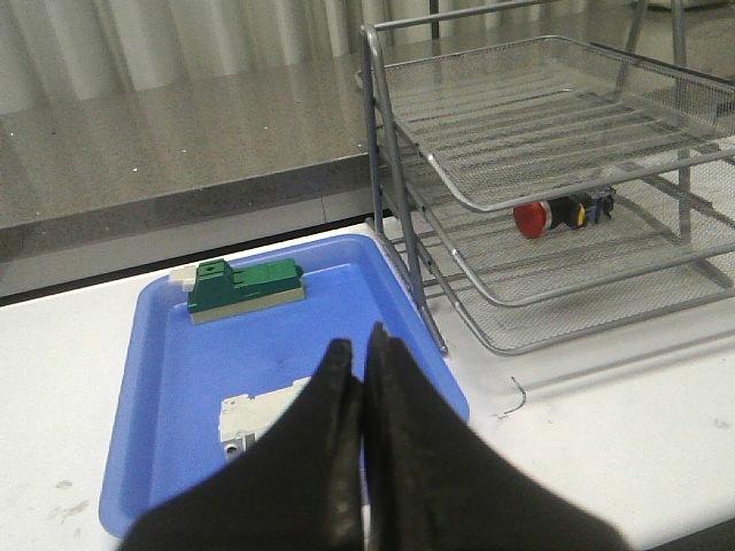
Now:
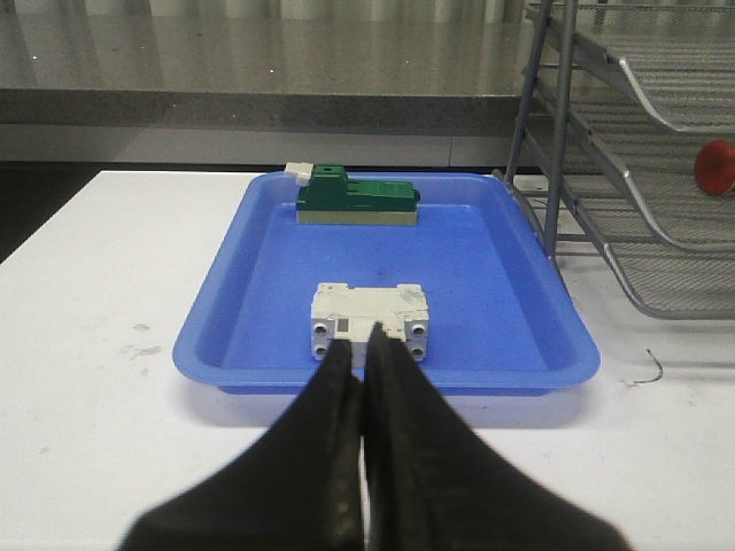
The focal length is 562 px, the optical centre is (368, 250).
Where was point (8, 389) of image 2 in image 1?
out of view
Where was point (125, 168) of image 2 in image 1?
[9, 301]
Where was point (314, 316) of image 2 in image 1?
[223, 438]
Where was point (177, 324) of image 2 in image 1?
[97, 471]
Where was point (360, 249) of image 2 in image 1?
[257, 339]
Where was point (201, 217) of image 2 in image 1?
[98, 341]
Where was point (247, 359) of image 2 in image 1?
[171, 492]
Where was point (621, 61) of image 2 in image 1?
[430, 157]
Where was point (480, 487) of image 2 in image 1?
on the gripper
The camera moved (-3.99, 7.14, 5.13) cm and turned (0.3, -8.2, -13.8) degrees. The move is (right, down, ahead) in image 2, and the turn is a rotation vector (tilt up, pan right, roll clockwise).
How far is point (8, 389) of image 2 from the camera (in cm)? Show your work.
Same point in image 1: out of view, so can't triangulate
Estimated depth ≈ 35.0 cm
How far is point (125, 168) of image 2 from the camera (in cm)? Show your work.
Same point in image 1: (9, 301)
Lens distortion: small
With the camera's turn undone = (9, 301) rotated by (-0.3, 8.2, 13.8) degrees = (111, 229)
Shift in y = 229 - 168 = 61 px
Pixels from centre = 229 - 250 = -21 px
Depth = (focal length · move down - pixels from centre · move ahead) / shift = (562 · 7.14 - (-21) · 5.13) / 61 = (4012.68 - (-107.73)) / 61 = 4120.41 / 61 = 67.5 cm
